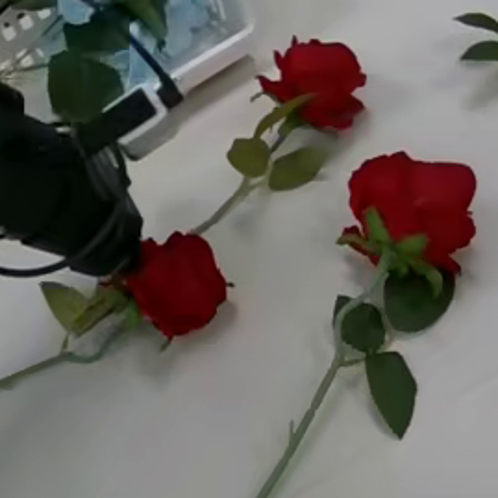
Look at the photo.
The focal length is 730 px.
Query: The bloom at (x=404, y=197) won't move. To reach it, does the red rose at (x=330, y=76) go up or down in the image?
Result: down
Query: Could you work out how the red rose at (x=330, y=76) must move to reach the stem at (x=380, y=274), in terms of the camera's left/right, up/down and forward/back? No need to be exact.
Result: 3mm to the right, 164mm down, 119mm back
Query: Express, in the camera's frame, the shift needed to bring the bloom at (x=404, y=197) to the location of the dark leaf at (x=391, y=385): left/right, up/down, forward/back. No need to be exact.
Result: 15mm to the left, 117mm down, 20mm back
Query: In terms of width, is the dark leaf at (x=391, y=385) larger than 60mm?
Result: no
